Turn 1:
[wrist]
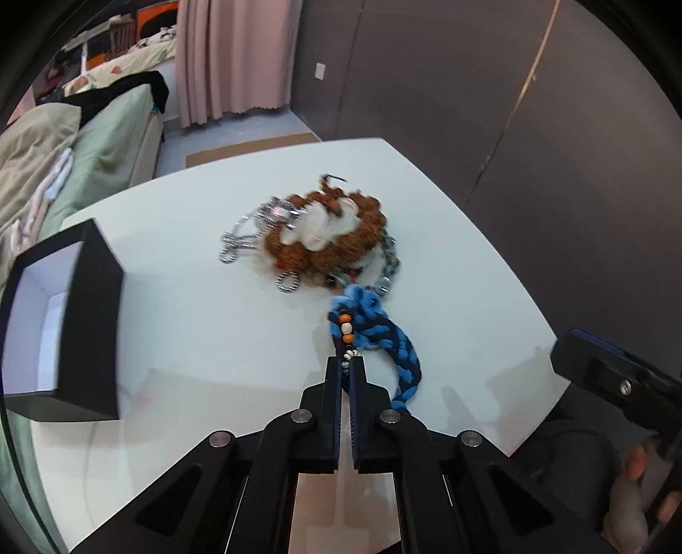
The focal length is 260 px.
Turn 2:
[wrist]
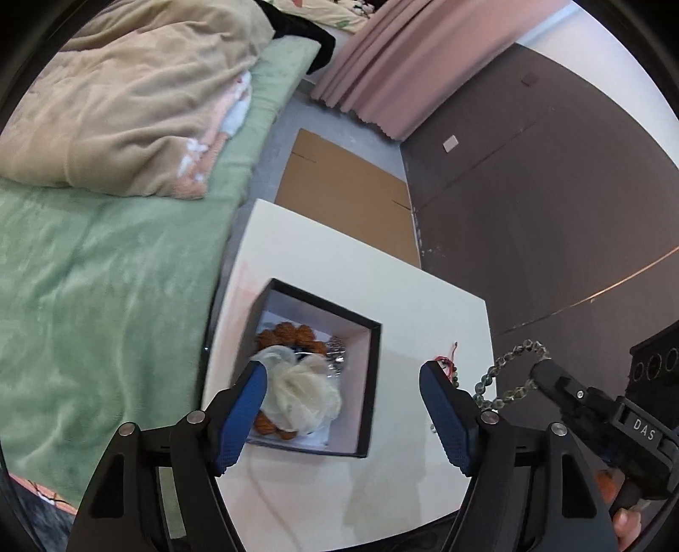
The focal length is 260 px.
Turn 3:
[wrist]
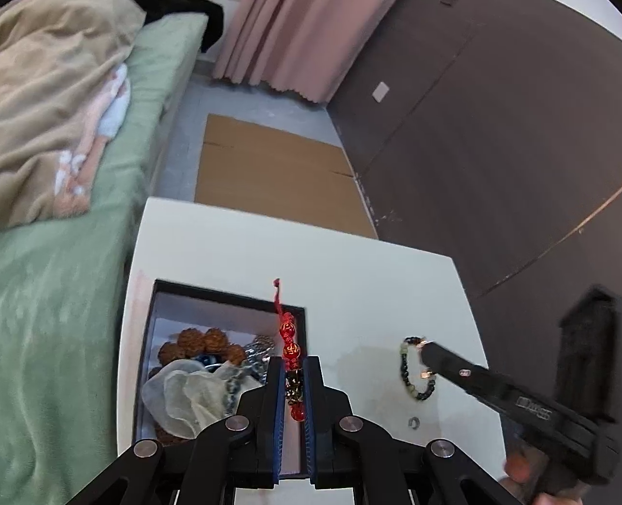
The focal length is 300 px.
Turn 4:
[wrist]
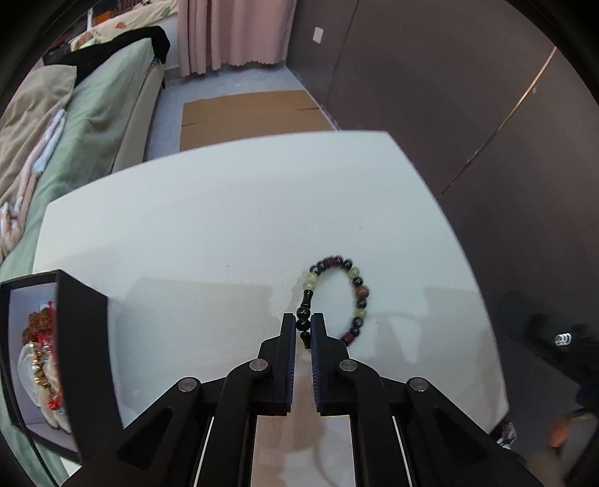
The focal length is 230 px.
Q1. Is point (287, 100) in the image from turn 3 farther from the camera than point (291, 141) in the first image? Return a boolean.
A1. true

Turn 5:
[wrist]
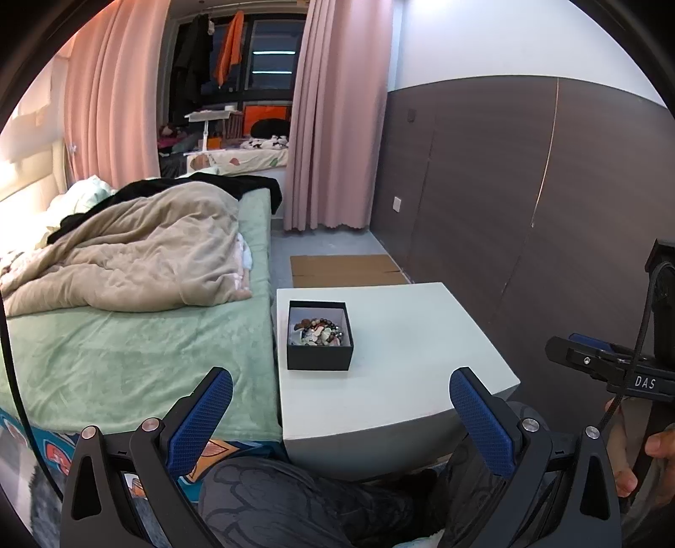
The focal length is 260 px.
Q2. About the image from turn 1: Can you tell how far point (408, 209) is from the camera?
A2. 23.3 centimeters

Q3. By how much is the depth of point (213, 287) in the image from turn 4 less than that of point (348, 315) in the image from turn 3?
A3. 14.6 centimeters

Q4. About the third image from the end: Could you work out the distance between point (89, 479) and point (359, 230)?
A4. 109.8 centimeters

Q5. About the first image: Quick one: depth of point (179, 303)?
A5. 15.1 centimeters

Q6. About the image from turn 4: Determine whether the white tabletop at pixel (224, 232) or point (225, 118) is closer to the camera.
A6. the white tabletop at pixel (224, 232)

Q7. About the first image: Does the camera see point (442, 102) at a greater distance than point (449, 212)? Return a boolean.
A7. true

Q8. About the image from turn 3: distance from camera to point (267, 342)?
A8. 23.3 centimeters

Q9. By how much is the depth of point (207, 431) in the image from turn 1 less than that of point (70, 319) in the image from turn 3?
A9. 5.8 centimeters

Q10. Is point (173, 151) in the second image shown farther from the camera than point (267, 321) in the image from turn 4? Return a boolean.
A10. true

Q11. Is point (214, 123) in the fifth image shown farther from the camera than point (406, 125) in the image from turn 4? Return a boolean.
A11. true

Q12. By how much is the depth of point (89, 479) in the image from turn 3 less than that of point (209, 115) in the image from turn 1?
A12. 102.4 centimeters

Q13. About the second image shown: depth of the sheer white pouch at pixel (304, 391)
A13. 19.1 centimeters

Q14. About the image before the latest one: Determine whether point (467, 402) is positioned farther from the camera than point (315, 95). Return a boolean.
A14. false

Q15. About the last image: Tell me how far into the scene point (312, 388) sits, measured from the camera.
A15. 38.8 centimeters

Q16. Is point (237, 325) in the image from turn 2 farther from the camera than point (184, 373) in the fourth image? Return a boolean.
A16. true

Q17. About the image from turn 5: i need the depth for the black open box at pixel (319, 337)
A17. 44.0 centimeters

